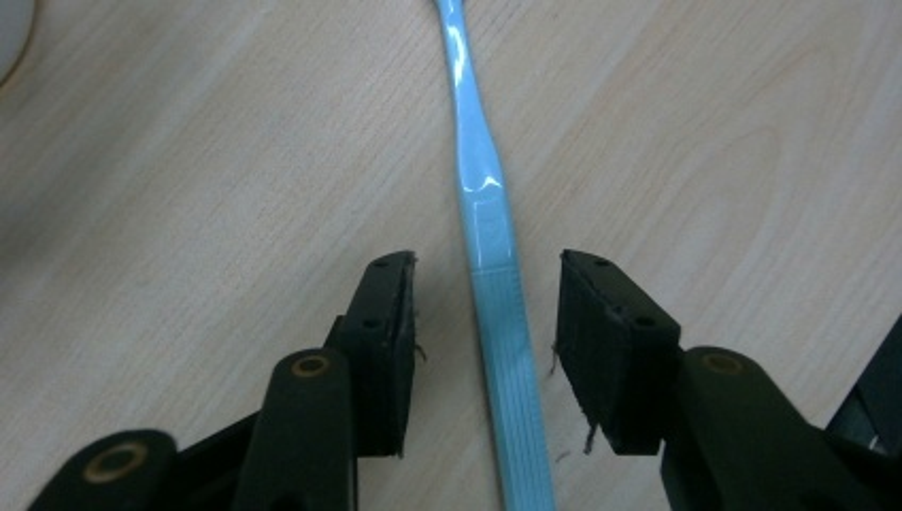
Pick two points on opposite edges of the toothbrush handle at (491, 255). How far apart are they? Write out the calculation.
Actual size ≈ 1.2 cm
Edges: (470, 259), (516, 252)
Size in the image = √((516 − 470)² + (259 − 252)²) = 47 px
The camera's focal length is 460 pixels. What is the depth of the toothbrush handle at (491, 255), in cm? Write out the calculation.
Depth = focal length × actual size ÷ size in the image = 460 × 1.2 ÷ 47 = 11.7 cm
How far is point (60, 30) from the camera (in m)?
0.113
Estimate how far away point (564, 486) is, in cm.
12.3
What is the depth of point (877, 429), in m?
0.131
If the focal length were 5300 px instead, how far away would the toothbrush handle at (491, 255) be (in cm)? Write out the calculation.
Depth = focal length × actual size ÷ size in the image = 5300 × 1.2 ÷ 47 = 135.3 cm
